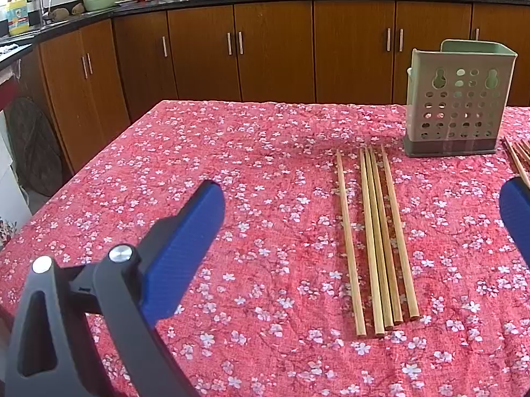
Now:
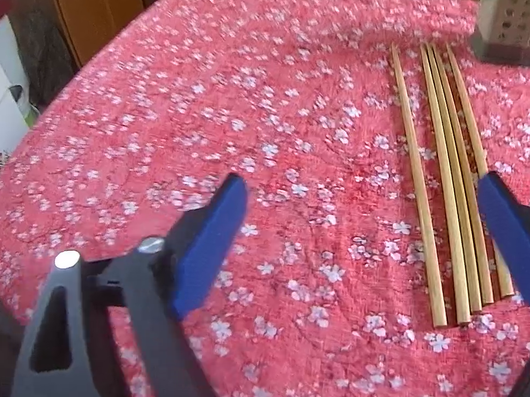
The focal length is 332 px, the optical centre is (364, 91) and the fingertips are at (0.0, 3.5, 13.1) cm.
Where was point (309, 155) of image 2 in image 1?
[271, 230]
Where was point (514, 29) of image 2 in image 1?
[433, 128]
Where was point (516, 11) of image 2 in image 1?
[432, 113]
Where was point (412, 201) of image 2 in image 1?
[344, 258]
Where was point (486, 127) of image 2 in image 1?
[407, 206]
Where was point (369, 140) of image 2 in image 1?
[315, 219]
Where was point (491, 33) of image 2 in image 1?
[414, 134]
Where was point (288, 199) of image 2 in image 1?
[256, 258]
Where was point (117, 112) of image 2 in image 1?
[124, 197]
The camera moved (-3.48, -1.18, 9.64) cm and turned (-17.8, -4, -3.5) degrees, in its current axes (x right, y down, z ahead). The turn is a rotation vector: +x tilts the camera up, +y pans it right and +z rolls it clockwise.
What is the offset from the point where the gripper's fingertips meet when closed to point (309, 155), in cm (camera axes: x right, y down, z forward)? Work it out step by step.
In image 1: (271, 230)
Lens distortion: too large to triangulate
Depth by eye ≈ 22.8 cm
Right of the camera ≈ -3.9 cm
Down from the camera ≈ 4.5 cm
Offset = (right, down, depth) − fingertips = (-3.9, 4.5, 22.8) − (0.0, 3.5, 13.1) = (-3.9, 1.0, 9.7) cm
Between the fingers? no
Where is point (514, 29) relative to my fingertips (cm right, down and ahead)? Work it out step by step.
In image 1: (433, 128)
Lens distortion: too large to triangulate
Depth by eye ≈ 30.7 cm
Right of the camera ≈ 15.2 cm
Down from the camera ≈ -6.3 cm
Offset = (right, down, depth) − fingertips = (15.2, -6.3, 30.7) − (0.0, 3.5, 13.1) = (15.2, -9.8, 17.6) cm
Between the fingers? no
